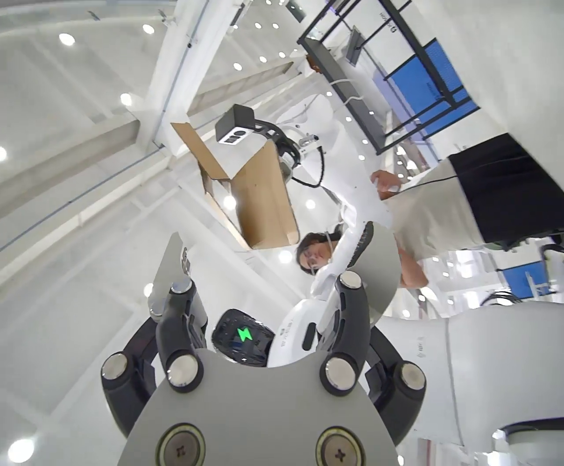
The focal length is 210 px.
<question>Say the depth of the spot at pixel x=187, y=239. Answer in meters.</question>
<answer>3.42</answer>
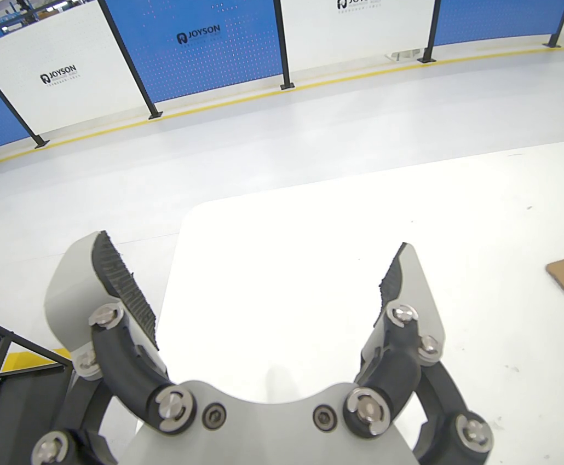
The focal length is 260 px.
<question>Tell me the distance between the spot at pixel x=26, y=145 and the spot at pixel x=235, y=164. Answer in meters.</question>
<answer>2.70</answer>
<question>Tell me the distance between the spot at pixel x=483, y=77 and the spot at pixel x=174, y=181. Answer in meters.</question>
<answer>2.73</answer>
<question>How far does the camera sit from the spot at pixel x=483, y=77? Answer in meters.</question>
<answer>2.24</answer>
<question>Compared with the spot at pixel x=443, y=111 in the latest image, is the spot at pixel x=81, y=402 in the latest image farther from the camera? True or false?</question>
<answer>false</answer>
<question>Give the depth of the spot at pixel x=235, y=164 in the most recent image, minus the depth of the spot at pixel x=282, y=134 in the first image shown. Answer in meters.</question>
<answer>1.53</answer>
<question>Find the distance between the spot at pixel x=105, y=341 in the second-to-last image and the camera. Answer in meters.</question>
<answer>2.58</answer>
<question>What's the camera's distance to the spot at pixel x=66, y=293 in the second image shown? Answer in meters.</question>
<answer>0.08</answer>
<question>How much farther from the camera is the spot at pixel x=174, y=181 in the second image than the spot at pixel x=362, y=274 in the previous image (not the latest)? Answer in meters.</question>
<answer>1.77</answer>
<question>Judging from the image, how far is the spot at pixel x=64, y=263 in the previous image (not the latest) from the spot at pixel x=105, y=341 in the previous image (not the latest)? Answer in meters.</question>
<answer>1.14</answer>
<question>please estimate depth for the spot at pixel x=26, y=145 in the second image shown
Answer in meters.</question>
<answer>2.65</answer>
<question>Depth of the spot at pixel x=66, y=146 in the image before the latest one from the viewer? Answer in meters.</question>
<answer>2.62</answer>
